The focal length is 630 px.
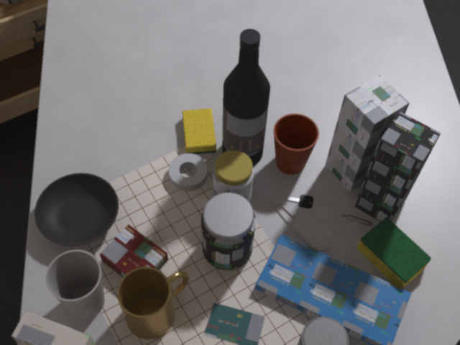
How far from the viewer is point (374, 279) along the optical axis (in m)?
1.022

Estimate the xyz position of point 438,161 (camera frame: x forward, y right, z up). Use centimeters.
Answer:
(117.0, 38.5, 2.1)

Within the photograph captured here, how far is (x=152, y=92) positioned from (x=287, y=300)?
49.6cm

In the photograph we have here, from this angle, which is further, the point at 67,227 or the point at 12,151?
the point at 12,151

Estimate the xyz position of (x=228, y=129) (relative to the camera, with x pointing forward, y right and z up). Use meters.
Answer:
(1.069, -0.002, 0.072)

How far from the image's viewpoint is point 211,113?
1186 millimetres

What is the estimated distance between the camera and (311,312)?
996 mm

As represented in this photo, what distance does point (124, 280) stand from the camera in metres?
0.931

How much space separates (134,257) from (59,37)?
54.8 cm

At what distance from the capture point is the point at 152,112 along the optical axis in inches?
47.86

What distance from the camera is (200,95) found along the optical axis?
1240 mm

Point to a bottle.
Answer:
[246,101]

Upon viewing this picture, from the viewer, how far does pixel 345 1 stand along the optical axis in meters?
1.384

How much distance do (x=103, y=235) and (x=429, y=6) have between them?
1.631m

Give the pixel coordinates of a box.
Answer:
(132,252)

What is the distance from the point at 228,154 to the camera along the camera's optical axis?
105.1 cm

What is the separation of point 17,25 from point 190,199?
792 millimetres

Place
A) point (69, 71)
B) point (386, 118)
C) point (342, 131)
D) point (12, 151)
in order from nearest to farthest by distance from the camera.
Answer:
1. point (386, 118)
2. point (342, 131)
3. point (69, 71)
4. point (12, 151)

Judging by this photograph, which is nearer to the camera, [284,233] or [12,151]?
[284,233]
